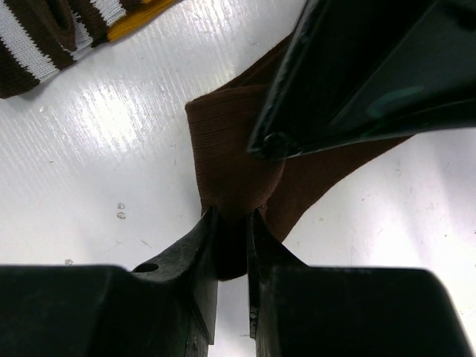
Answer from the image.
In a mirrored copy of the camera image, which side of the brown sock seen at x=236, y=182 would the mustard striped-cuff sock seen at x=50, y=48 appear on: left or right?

Right.

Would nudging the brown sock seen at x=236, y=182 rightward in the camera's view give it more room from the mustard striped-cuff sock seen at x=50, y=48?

Yes.

